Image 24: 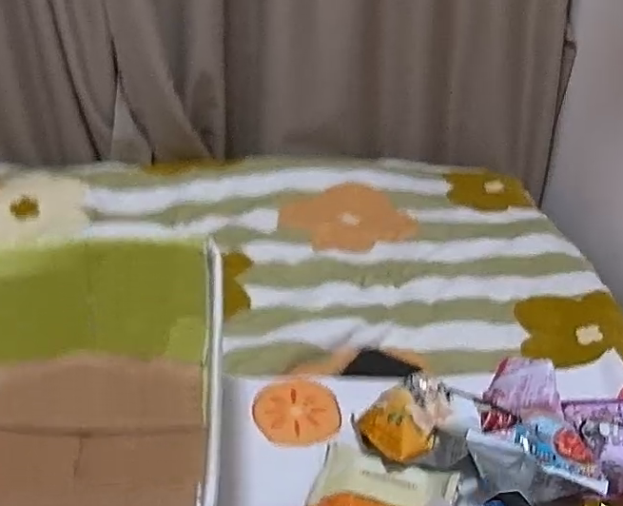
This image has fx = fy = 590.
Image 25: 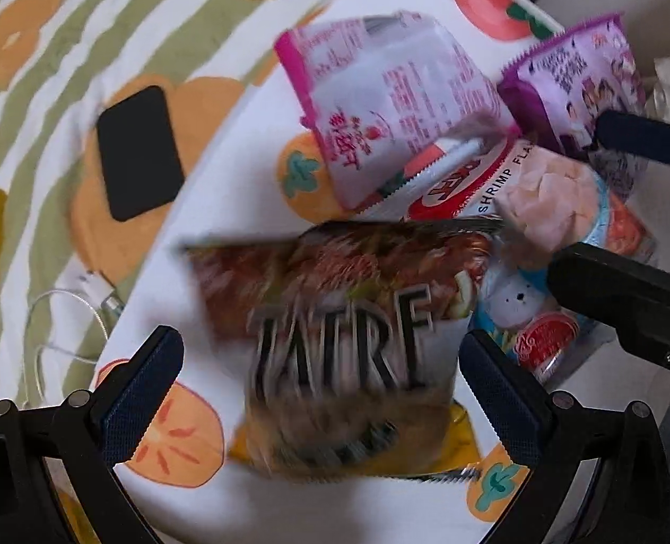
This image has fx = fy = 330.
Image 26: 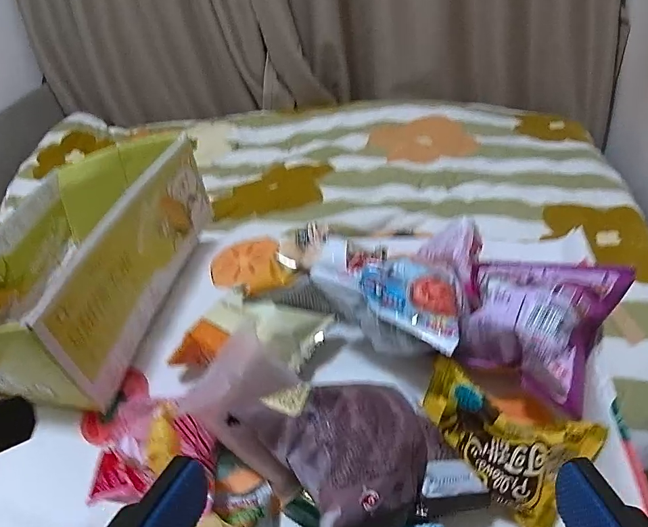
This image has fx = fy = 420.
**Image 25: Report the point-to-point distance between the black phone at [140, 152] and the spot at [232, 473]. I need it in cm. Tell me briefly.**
33.7 cm or so.

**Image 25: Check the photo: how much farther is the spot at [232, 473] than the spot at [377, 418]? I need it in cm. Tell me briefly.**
It's 5.9 cm farther away.

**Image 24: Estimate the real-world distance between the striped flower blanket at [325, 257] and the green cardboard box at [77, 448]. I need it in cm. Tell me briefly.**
I get 70.5 cm.

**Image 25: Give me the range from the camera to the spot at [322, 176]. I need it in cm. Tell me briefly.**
The camera is 16.3 cm from the spot at [322, 176].

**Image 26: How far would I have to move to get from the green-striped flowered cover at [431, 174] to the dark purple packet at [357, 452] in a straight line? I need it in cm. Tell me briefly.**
About 79.9 cm apart.

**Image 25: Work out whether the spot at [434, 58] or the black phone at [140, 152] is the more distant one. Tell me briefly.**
The black phone at [140, 152] is more distant.

